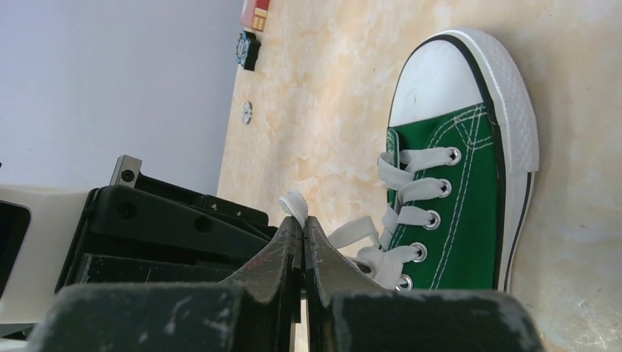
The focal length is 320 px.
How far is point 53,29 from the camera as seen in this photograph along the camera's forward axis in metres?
0.51

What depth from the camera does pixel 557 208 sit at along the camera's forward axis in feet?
0.53

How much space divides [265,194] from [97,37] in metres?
0.41

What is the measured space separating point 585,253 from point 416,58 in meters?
0.13

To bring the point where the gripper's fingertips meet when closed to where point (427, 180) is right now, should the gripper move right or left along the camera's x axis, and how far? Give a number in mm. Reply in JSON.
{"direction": "right", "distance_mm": 65}

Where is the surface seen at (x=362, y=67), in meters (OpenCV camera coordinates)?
(0.048, -0.103, 0.296)

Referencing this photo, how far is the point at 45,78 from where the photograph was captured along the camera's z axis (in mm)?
530

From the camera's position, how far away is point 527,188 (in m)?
0.16

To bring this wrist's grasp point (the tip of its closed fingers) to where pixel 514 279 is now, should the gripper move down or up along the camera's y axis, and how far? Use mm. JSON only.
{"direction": "down", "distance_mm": 37}

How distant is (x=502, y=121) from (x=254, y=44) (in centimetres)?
45.1

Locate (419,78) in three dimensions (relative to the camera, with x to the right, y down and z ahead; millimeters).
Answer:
(63, -58, 184)

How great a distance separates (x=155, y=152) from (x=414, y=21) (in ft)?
1.92

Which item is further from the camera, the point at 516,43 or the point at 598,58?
the point at 516,43

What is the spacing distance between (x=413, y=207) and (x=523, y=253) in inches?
2.69

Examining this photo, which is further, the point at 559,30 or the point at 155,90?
the point at 155,90

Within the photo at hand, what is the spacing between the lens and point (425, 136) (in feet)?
0.58

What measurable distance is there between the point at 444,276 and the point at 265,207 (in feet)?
1.12

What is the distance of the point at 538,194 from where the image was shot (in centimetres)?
16.8

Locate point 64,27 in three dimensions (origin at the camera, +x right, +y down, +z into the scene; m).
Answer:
(-0.405, -0.247, 0.514)

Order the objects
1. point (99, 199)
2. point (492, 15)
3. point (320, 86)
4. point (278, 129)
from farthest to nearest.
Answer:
point (278, 129)
point (320, 86)
point (492, 15)
point (99, 199)

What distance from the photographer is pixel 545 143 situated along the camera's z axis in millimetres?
166

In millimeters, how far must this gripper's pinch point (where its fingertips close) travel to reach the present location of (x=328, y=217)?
187

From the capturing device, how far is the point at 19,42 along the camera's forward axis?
1.633 ft

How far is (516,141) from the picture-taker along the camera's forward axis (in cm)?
14.6

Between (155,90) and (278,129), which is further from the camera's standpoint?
(155,90)

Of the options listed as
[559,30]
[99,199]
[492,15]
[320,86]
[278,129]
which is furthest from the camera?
[278,129]

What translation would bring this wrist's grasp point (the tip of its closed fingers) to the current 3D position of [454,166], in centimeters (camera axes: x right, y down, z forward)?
(7.6, -2.6, 1.1)
